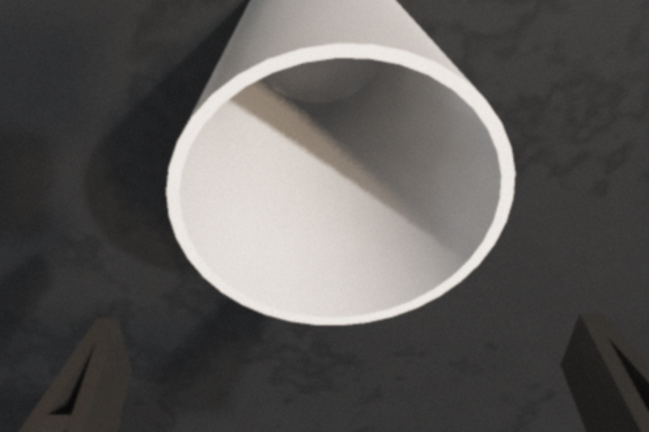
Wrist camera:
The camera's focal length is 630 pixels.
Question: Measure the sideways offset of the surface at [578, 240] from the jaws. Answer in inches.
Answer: Approximately 4.9 in to the right.

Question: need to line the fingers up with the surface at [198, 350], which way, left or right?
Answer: Pretty sure it's left.

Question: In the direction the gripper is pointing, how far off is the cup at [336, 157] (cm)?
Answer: That'd be 9.6 cm.

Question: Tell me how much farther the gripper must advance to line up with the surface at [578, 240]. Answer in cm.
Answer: 13.4 cm or so.

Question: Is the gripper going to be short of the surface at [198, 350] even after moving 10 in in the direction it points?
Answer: no

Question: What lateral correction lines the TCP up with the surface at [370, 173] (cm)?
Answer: My estimate is 1.5 cm to the right.

